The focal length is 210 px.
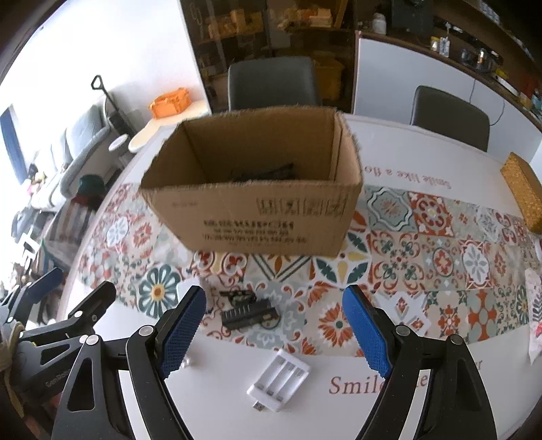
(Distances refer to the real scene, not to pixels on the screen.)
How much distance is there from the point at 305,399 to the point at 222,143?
37.7 centimetres

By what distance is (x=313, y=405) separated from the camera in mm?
187

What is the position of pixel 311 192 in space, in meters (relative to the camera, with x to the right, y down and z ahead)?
(0.032, -0.034, 0.173)

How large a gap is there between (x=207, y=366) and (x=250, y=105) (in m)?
0.903

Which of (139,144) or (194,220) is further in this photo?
(139,144)

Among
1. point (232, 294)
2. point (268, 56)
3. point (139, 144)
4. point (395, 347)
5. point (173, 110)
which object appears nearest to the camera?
point (395, 347)

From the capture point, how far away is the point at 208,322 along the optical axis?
0.258 meters

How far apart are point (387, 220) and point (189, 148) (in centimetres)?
34.3

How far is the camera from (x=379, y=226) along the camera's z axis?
0.308 m

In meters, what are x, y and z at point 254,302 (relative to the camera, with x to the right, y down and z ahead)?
(-0.023, 0.084, 0.243)

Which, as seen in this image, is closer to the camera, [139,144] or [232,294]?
[232,294]

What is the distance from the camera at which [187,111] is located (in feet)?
4.016

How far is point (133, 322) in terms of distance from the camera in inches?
10.30

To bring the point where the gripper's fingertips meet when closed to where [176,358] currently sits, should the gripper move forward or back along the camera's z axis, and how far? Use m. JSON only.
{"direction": "back", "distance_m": 0.059}

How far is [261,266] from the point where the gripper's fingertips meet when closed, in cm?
16.7

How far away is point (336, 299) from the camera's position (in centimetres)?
25.8

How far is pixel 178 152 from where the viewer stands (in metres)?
0.267

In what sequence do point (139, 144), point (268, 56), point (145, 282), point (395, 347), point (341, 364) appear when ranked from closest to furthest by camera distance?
point (395, 347) < point (341, 364) < point (145, 282) < point (268, 56) < point (139, 144)

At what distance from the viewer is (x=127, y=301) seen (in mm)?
282

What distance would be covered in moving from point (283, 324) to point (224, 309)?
0.083 m

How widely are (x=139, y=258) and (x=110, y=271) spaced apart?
82 mm

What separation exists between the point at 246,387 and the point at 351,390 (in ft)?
0.433

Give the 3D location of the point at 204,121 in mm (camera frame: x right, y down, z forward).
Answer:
(-102, -164, 262)

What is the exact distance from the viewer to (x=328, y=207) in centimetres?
18.7

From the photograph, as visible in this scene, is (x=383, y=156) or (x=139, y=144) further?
(x=139, y=144)

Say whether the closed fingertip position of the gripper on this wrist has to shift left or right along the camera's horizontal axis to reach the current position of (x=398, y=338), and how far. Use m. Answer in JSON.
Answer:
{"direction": "right", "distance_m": 0.049}

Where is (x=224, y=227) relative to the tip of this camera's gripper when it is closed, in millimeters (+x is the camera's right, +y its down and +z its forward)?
(-59, -43, 113)
